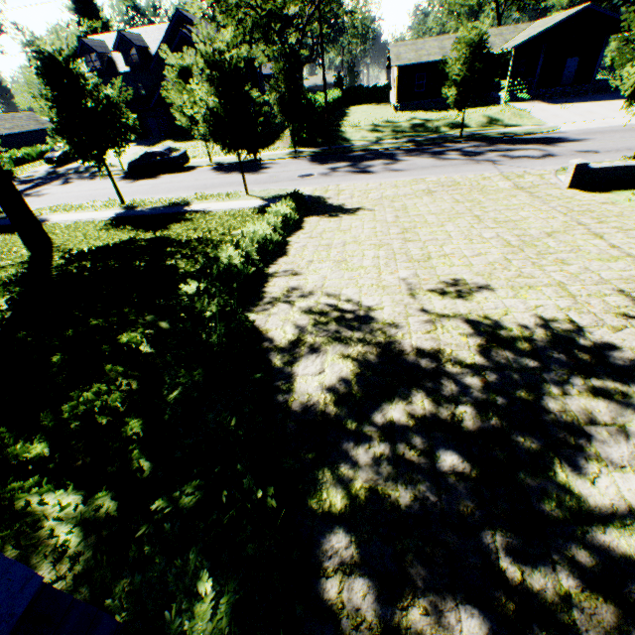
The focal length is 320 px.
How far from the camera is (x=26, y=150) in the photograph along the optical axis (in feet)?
144

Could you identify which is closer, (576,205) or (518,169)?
(576,205)

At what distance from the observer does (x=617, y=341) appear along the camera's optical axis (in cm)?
418

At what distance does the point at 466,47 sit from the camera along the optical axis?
1934cm

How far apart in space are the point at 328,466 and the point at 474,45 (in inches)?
998

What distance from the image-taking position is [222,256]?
6.82 meters

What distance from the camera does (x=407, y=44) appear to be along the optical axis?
36.5m

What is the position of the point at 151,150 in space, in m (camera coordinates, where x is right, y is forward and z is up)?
(-12.61, 24.09, 12.69)

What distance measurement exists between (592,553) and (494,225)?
824cm

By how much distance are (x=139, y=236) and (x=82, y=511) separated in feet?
33.8

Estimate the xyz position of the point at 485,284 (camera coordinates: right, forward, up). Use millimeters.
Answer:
(3102, 5855, 613)

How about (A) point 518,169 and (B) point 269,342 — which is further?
(A) point 518,169

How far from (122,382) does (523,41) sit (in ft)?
133

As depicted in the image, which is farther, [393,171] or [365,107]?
[365,107]

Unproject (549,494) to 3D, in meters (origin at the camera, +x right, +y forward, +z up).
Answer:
(2.05, 2.81, -1.57)

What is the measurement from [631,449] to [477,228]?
6.95m

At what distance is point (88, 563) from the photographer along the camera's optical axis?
245 centimetres

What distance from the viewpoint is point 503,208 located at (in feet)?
33.8

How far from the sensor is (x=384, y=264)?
7148mm

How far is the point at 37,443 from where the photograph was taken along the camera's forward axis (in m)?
3.32

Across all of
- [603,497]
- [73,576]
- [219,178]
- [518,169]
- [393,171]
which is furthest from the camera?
[219,178]

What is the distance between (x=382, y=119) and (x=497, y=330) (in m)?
34.3

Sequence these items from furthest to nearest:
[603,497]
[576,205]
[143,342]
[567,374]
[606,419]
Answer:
[576,205]
[143,342]
[567,374]
[606,419]
[603,497]
